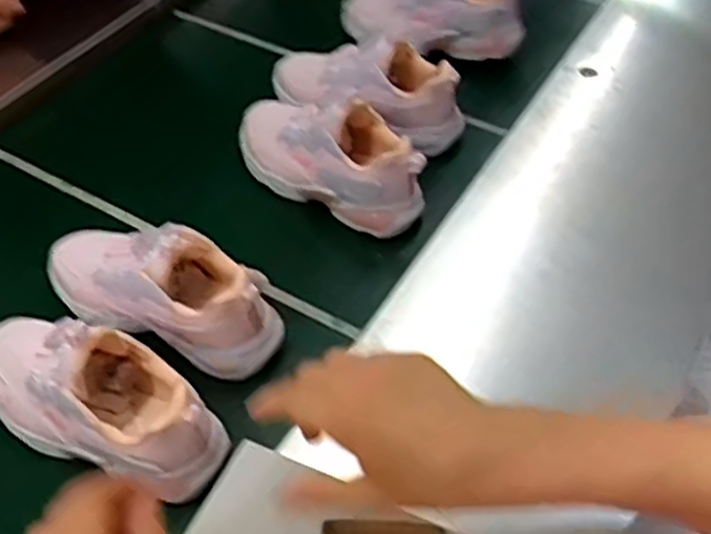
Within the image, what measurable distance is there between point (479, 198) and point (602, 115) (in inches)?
7.40

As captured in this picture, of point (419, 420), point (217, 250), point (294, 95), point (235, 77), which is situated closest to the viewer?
point (419, 420)

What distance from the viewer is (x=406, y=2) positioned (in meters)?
0.839

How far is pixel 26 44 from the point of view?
945 millimetres

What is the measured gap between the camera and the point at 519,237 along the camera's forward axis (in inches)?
25.33

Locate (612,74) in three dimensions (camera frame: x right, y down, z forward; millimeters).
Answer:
(285, -214, 811)

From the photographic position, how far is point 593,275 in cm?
65.7

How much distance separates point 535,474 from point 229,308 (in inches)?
10.90

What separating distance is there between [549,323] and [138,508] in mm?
396

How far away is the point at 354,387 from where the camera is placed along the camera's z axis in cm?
38.1

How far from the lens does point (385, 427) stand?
1.180ft

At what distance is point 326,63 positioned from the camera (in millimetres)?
801

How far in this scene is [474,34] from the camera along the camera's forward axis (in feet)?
2.833

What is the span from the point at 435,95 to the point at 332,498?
1.535ft

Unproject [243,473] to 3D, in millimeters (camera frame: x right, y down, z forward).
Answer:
(-70, 129, 456)

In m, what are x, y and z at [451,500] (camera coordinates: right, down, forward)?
(0.047, 0.114, 0.356)

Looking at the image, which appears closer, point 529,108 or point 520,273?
point 520,273

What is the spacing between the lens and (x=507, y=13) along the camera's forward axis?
0.850 m

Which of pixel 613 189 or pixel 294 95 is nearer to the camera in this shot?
pixel 613 189

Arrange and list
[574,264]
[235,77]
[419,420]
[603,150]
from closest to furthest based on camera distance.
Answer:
[419,420] → [574,264] → [603,150] → [235,77]

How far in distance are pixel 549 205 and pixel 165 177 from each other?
771mm

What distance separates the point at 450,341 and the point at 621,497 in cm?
25.5

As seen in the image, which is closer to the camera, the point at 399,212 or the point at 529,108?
the point at 399,212
